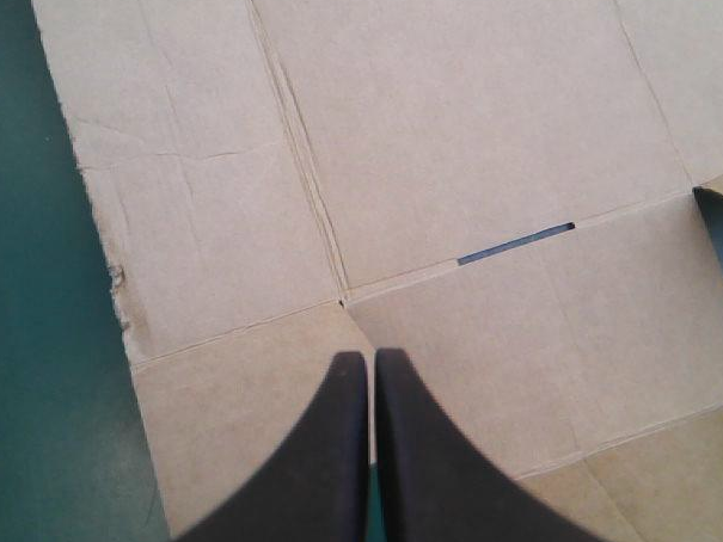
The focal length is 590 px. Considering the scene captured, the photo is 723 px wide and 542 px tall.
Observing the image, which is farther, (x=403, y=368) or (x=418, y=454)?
(x=403, y=368)

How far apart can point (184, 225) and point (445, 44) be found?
16.1 cm

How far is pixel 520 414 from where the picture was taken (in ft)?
0.936

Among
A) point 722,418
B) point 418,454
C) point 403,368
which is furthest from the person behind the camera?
point 722,418

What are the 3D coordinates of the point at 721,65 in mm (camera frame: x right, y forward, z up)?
(180, 294, 104)

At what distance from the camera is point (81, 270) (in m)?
0.295

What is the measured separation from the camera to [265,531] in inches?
2.51

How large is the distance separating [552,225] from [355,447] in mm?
232

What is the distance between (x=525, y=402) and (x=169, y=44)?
0.254 meters

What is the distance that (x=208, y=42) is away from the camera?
0.993ft

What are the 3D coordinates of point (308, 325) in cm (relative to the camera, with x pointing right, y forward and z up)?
(-2.5, 28.8, -2.6)

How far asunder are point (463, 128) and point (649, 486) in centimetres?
19.1

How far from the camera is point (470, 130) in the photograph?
29.5 cm

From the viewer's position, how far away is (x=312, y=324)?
288 mm

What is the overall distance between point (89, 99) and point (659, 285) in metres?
0.298

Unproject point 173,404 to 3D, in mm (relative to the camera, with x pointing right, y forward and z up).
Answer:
(-84, 272, -60)

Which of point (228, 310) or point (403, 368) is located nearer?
point (403, 368)

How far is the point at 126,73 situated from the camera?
0.302m

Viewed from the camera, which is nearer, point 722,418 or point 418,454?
point 418,454

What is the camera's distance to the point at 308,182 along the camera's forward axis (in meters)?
0.296

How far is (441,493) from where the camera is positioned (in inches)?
2.79

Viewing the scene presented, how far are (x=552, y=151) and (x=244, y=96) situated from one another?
0.158 m

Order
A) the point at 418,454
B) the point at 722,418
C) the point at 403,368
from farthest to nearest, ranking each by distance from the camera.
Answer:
the point at 722,418, the point at 403,368, the point at 418,454
